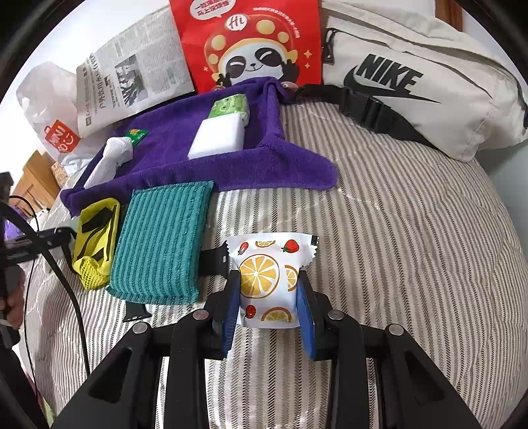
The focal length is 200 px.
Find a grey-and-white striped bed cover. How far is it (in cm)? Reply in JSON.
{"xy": [420, 247], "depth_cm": 13.1}
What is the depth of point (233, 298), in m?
0.093
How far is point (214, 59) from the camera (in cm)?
24.4
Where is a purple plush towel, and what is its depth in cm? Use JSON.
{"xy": [268, 161], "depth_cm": 16.6}
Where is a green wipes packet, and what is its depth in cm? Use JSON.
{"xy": [235, 103], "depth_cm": 23.7}
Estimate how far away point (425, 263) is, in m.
0.124
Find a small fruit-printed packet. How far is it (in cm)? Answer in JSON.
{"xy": [268, 259], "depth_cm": 11.3}
